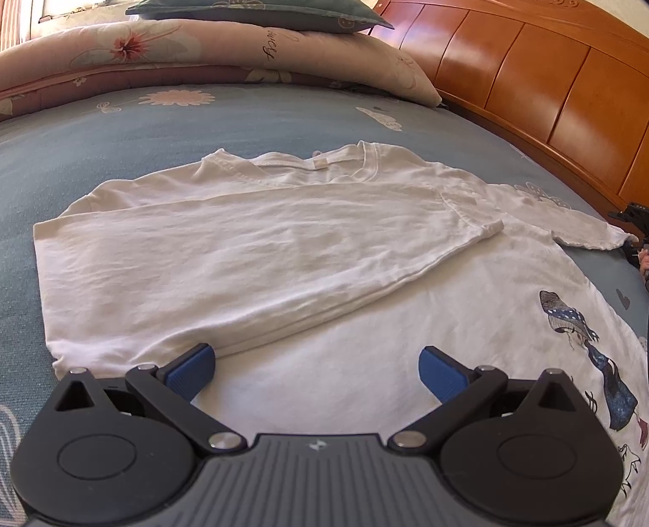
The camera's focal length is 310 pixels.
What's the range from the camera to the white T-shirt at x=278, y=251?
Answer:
Roughly 19.9 centimetres.
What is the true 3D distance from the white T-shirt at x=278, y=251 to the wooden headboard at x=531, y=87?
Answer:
Roughly 98.4 centimetres.
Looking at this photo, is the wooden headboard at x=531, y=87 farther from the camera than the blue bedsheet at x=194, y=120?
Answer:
Yes.
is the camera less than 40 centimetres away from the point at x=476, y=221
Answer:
Yes.
